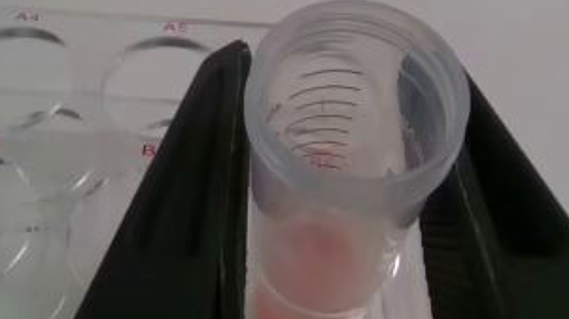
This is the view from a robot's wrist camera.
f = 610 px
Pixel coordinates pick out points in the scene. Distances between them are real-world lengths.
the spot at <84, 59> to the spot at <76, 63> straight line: 3 millimeters.
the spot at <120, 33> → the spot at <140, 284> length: 172 millimeters.
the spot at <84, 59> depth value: 221 millimeters.
